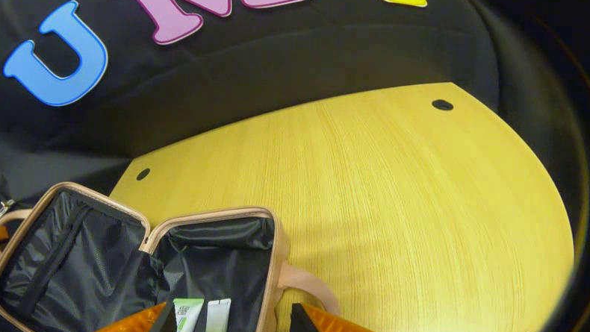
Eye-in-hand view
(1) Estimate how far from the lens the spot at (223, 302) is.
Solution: Approximately 23.5 cm.
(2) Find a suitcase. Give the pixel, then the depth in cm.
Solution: (166, 289), 26.1 cm
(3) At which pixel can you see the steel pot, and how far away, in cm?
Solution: I can't spot any steel pot.
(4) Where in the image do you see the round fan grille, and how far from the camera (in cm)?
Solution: I can't spot any round fan grille.
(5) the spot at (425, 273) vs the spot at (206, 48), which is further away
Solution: The spot at (206, 48).
